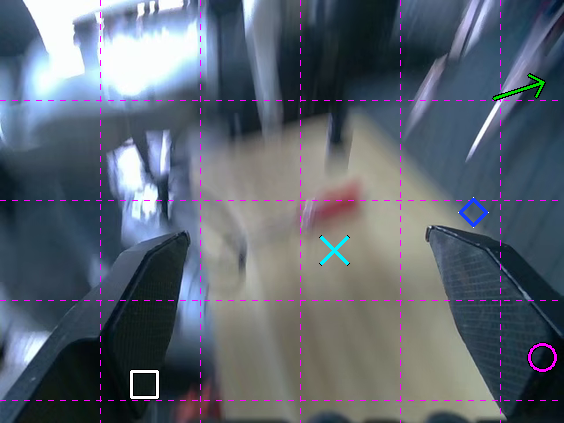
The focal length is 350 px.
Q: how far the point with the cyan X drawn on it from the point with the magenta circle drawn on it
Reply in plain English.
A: Roughly 12.9 inches.
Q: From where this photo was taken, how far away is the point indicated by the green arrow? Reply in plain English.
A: It's about 9.2 inches away.
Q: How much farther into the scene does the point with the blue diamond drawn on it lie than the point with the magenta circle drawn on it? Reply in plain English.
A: Roughly 11.8 inches.
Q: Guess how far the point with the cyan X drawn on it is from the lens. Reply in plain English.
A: The point with the cyan X drawn on it sits about 15.2 inches away.
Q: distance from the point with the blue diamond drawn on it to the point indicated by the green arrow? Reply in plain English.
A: The distance is about 6.1 inches.
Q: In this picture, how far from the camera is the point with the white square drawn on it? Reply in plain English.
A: Roughly 2.7 inches.
